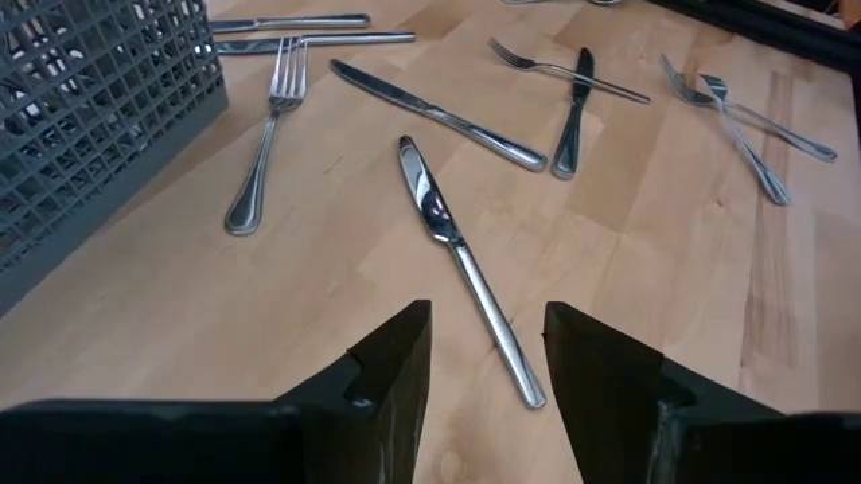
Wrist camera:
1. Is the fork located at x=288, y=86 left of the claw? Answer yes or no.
yes
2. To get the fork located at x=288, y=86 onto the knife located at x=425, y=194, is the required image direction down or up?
down
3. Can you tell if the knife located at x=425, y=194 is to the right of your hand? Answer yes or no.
no
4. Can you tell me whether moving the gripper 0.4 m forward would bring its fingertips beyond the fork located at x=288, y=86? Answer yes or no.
yes
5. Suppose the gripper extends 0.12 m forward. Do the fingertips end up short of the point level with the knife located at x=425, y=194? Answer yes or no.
yes
